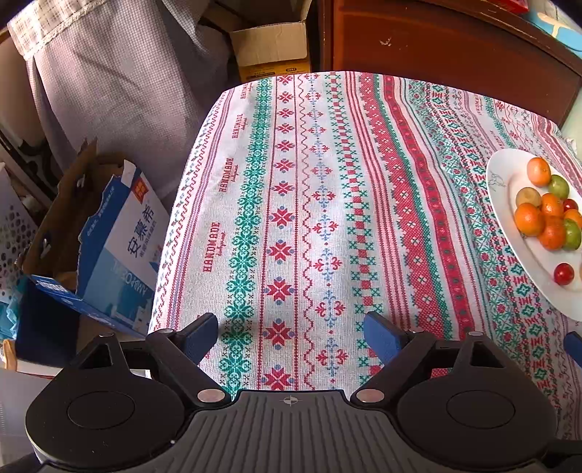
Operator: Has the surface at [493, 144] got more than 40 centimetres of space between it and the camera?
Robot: No.
